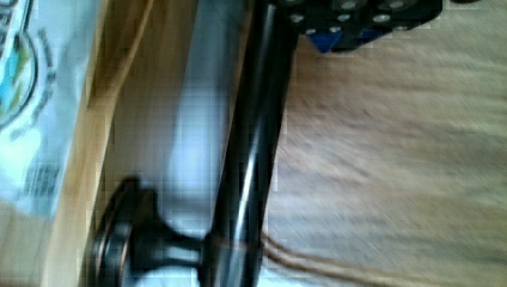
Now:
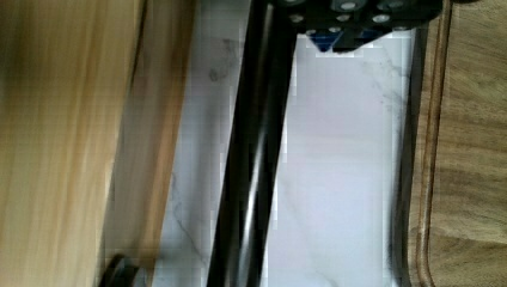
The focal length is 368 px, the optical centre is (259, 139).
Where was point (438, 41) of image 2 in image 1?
out of view
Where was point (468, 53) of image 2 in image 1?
out of view
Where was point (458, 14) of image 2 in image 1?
out of view
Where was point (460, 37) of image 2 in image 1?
out of view
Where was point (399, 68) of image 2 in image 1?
out of view
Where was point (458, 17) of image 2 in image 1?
out of view
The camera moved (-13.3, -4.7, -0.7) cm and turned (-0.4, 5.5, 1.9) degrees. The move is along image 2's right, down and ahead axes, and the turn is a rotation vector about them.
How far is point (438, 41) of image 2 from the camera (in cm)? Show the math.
In image 1: out of view, so can't triangulate
Estimated depth ~ 22.8 cm
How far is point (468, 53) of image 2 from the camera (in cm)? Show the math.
In image 1: out of view, so can't triangulate
Estimated depth ~ 23.2 cm
